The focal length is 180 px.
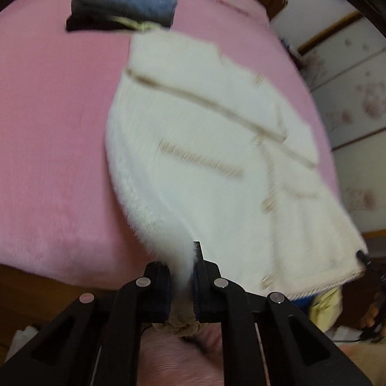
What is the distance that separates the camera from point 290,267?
36.6 centimetres

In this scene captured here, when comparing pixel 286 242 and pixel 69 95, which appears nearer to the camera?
pixel 69 95

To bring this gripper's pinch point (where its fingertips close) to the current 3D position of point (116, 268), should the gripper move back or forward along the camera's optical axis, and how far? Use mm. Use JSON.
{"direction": "forward", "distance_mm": 87}

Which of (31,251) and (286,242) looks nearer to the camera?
(31,251)

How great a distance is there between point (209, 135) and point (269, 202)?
0.617 feet

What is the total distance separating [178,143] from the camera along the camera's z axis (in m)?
0.298

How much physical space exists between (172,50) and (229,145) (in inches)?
10.82

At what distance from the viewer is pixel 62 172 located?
209mm

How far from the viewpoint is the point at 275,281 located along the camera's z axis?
0.340 m

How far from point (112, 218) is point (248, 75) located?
0.574m

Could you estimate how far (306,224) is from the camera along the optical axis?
1.407 feet

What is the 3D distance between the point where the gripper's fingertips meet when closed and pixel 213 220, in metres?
0.178

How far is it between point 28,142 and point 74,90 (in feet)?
0.402

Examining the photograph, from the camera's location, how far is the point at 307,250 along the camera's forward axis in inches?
16.21

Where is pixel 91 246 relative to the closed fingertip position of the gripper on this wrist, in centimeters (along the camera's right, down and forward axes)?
(-12.2, 2.9, 8.0)

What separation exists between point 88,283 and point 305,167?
2.037 feet

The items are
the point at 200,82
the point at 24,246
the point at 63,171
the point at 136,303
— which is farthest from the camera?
the point at 200,82

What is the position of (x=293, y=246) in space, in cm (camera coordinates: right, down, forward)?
(24.5, 12.5, 38.4)

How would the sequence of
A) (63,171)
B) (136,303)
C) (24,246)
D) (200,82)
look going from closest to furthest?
(136,303), (24,246), (63,171), (200,82)

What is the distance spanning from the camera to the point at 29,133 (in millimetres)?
190

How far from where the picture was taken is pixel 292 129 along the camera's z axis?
0.521 metres

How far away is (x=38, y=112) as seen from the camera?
20.0 cm

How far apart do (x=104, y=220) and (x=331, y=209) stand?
700mm

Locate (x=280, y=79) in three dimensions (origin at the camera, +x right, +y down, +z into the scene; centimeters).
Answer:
(40.1, -50.7, 64.1)

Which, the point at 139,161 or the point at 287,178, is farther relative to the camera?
the point at 287,178

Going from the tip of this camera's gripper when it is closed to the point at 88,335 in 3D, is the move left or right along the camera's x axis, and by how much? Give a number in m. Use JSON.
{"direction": "left", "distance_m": 0.025}

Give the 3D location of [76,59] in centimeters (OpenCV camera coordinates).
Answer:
(-22.6, -27.7, 24.4)
